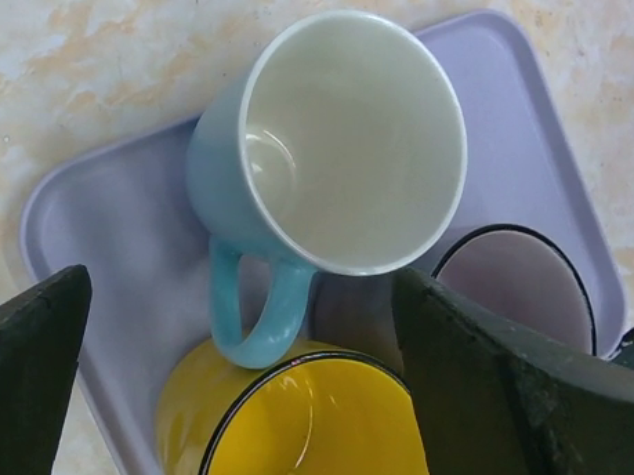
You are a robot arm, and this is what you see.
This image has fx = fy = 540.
The sideways correction needed to align the end effector with the yellow cup is 2.8 cm right.
The horizontal offset in the image from the tool tip to the blue handle is 1.1 cm right.
